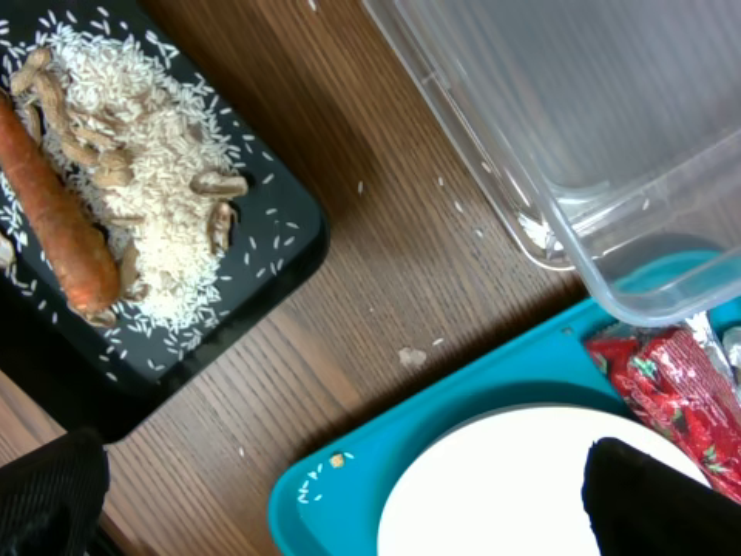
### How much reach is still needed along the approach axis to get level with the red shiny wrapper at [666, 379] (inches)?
4.8 inches

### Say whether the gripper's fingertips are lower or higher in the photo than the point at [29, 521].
higher

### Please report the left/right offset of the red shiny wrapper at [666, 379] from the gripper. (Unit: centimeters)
15.3 centimeters to the right

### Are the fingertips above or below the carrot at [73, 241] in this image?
below

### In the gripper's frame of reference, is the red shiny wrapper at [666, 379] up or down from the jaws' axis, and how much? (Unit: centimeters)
7.5 centimeters down

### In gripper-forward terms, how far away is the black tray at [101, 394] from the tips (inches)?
6.4 inches

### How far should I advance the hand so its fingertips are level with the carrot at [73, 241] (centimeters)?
15.9 centimeters

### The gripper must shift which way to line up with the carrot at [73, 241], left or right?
left

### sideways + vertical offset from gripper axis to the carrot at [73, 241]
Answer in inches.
5.3 inches to the left, then 0.8 inches down

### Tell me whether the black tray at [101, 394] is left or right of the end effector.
left

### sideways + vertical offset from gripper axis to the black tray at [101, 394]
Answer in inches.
5.7 inches to the left, then 4.7 inches down

